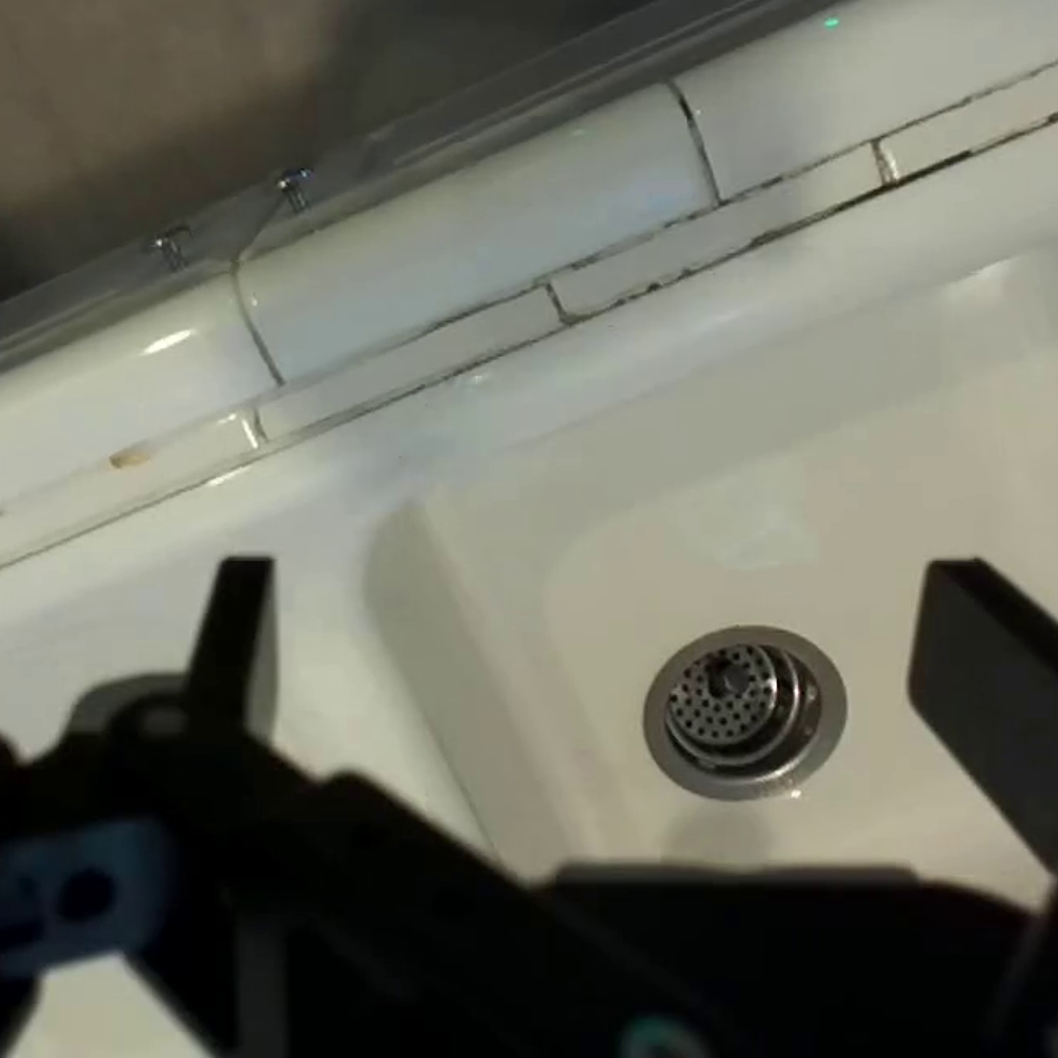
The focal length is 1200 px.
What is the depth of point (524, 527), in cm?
62.4
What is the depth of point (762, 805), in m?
0.70
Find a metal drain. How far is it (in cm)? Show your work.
Pixel: (746, 692)
Edges: (643, 712), (844, 712)
Size in the image = 844 - 643 = 201 px
Physical size ≈ 11.4 cm
Distance = focal length · physical size / size in the image = 1200 · 11.4 / 201 = 68.1 cm
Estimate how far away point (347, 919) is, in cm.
8.4
